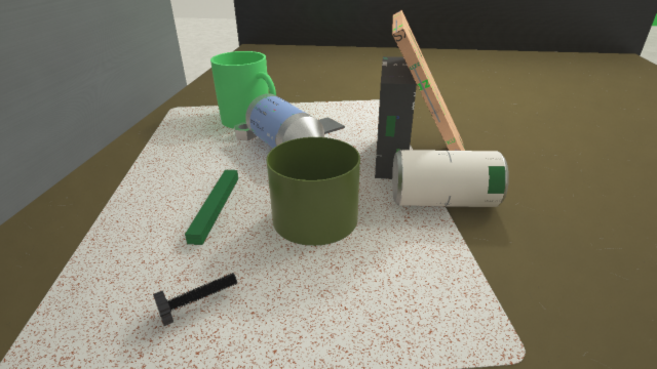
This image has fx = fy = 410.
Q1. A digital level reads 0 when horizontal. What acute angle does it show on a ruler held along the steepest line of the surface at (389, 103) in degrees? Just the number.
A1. 90

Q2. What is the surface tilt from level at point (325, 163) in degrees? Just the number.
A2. 90

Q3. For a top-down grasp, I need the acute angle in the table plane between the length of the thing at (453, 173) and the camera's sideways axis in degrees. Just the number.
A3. 3

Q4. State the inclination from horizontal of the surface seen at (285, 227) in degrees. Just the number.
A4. 90

